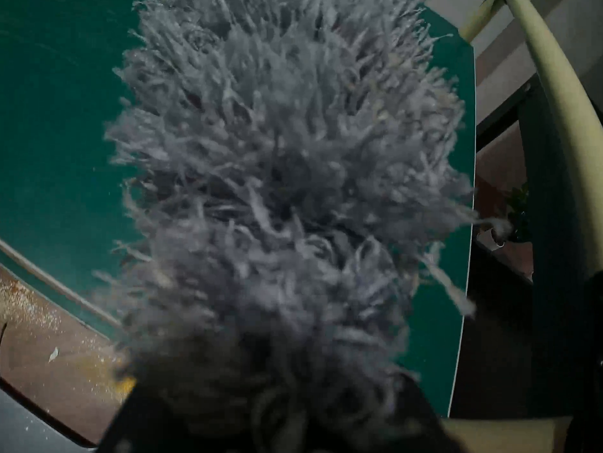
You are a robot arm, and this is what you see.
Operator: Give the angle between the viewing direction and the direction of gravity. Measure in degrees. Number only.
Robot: 35
